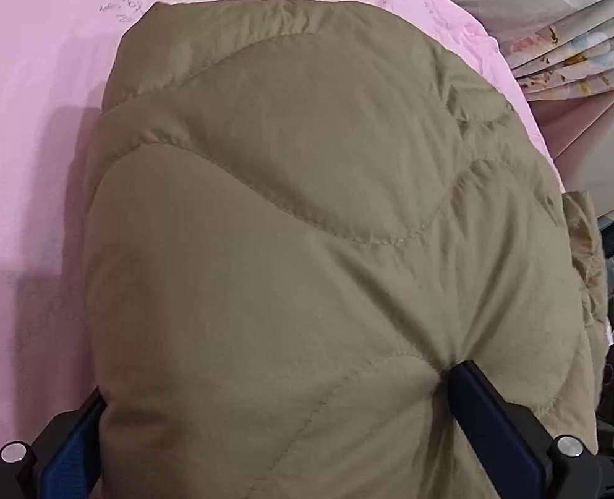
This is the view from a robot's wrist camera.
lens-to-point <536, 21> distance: 67.0 cm
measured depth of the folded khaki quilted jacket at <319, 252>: 9.2 cm
